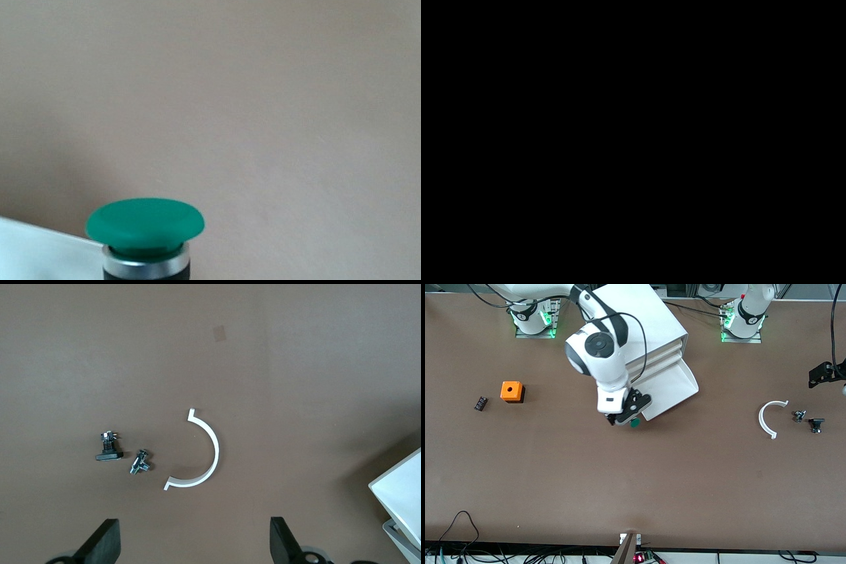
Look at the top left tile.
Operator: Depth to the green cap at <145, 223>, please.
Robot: approximately 13 centimetres
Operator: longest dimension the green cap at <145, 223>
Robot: approximately 4 centimetres
